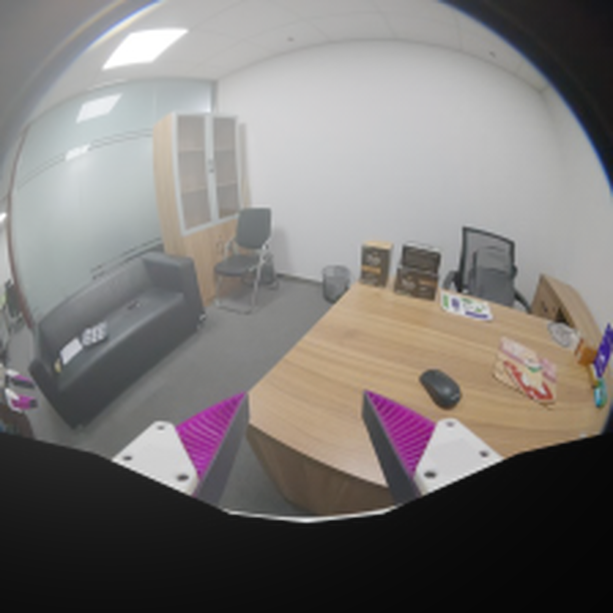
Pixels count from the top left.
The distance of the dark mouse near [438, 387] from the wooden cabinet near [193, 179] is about 2.06 m.
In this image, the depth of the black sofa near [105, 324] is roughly 1.24 m.
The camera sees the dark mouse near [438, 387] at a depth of 0.41 m.
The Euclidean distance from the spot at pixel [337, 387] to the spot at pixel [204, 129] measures 2.08 m.
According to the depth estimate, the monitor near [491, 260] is 1.10 m from the camera.
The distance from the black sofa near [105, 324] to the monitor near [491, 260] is 2.58 m.
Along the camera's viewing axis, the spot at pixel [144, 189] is 1.64 m out.
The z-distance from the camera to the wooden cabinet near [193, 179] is 1.59 m.
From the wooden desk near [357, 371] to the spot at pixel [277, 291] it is 1.99 m.
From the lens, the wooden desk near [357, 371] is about 0.50 m away.
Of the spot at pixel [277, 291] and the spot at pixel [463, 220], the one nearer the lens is the spot at pixel [463, 220].
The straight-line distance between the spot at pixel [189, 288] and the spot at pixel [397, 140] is 1.96 m.
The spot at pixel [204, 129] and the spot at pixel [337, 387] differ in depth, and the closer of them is the spot at pixel [337, 387].
